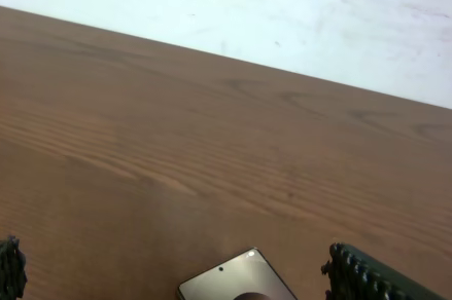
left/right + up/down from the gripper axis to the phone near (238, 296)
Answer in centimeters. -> Right 4.1 cm, then down 13.5 cm
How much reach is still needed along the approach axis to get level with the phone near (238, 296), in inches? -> 3.9 in
